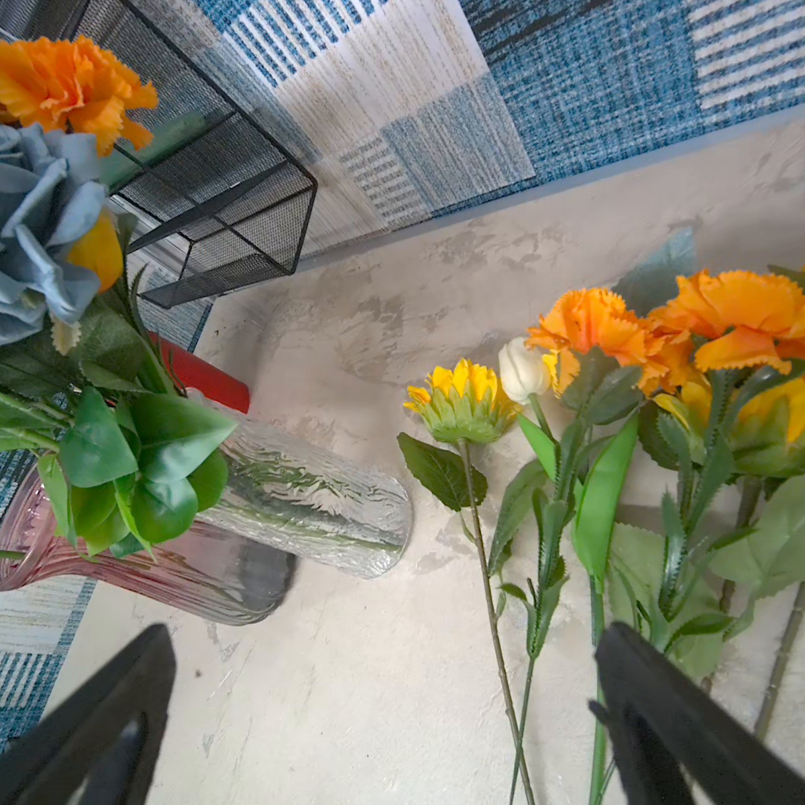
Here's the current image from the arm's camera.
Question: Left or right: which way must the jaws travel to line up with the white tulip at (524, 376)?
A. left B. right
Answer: B.

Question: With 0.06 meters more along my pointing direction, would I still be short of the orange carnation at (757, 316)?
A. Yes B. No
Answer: A.

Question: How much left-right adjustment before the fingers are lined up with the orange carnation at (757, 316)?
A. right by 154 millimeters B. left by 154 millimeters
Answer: A.

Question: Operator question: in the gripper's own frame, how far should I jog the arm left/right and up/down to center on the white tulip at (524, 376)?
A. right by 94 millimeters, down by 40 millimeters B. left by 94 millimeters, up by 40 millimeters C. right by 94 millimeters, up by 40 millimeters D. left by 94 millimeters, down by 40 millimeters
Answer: A.

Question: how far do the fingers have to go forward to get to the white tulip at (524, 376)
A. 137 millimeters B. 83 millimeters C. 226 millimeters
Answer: C.

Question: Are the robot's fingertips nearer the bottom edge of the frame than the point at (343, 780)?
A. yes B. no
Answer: B.

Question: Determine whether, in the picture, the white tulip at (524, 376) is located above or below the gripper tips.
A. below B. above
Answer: B.

